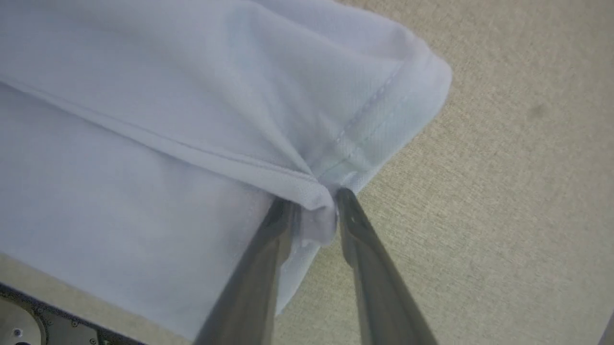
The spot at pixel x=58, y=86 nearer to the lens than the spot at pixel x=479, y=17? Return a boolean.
True

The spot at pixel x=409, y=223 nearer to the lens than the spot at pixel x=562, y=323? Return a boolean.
True

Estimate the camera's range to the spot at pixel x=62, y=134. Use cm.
9.1 cm.

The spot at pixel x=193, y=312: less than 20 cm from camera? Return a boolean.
True

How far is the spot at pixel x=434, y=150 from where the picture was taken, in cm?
11.6 cm.

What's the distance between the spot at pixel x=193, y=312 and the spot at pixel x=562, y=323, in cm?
24.0 cm.

